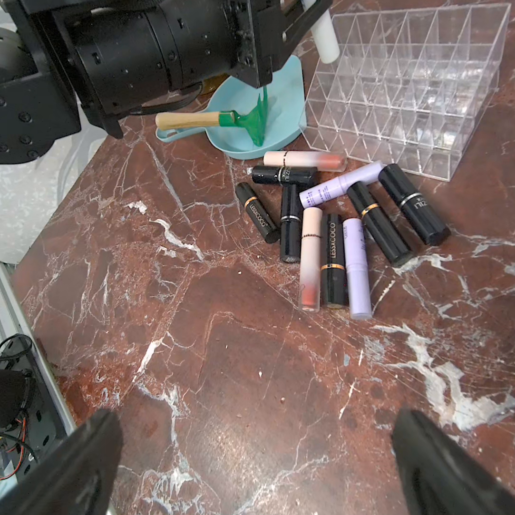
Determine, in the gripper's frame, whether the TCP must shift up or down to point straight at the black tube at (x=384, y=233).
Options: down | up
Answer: down
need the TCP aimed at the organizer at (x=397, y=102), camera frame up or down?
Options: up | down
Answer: up
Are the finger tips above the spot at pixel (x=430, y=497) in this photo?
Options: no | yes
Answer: yes
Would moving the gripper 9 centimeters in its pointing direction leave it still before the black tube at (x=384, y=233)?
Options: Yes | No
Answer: Yes
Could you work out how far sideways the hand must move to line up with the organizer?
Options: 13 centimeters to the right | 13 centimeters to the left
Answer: 13 centimeters to the right
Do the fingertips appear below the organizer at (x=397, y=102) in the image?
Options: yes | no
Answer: yes
